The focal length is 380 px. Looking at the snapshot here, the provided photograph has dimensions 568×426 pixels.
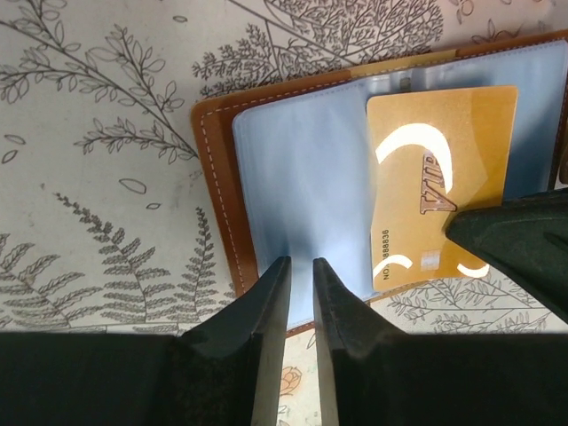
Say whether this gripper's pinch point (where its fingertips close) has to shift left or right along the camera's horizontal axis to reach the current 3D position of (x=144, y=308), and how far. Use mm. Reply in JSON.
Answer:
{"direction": "left", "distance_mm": 59}

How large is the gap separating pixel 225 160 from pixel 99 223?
46 mm

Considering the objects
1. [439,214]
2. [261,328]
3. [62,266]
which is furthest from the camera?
[439,214]

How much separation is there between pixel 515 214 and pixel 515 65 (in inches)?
2.29

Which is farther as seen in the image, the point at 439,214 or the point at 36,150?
the point at 439,214

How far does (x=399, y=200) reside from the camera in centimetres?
15.1

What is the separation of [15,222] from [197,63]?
74 millimetres

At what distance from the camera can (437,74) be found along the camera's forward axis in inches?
5.44

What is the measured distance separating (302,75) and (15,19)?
3.21 inches

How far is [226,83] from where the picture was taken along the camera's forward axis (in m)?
0.125

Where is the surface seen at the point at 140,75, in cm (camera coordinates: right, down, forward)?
(-4.3, -4.1, 11.7)

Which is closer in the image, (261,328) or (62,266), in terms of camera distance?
(261,328)

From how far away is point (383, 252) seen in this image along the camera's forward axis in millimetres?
160

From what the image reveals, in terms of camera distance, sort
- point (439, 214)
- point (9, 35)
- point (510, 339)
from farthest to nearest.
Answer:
point (439, 214), point (9, 35), point (510, 339)

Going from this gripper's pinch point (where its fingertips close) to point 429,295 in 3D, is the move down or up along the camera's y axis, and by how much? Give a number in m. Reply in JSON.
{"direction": "down", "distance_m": 0.022}

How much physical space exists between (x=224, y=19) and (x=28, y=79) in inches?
2.27

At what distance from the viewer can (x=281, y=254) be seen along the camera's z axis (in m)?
0.148

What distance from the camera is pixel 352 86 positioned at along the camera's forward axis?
5.23 inches

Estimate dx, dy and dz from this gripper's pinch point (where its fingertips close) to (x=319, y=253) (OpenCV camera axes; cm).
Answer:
(0.7, -0.4, 0.2)

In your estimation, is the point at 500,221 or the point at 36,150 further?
the point at 500,221

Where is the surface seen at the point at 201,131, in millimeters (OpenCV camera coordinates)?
(-27, -26, 126)

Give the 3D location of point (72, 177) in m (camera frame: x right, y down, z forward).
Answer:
(-0.065, -0.011, 0.122)

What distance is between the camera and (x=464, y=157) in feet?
0.478

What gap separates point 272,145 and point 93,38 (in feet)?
0.196

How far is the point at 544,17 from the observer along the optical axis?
152 mm

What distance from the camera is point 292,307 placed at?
0.159 metres

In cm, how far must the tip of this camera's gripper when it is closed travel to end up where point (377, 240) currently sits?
3.5
